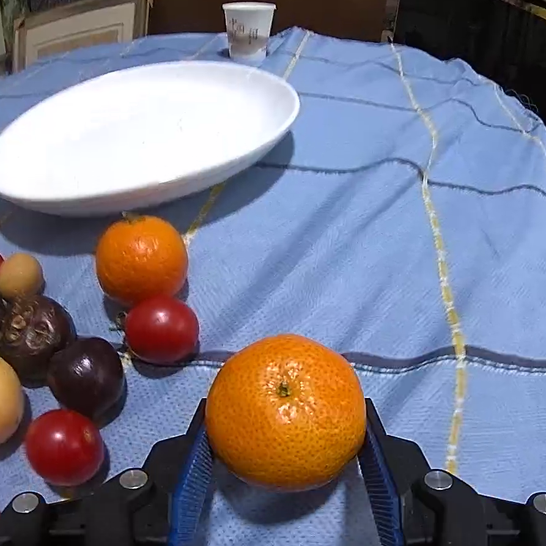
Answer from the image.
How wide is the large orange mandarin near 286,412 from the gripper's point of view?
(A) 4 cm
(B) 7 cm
A
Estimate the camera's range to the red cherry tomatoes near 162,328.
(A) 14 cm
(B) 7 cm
A
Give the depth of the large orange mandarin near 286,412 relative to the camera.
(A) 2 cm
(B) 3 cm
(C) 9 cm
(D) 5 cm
C
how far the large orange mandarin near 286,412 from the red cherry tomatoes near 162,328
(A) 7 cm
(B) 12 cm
A
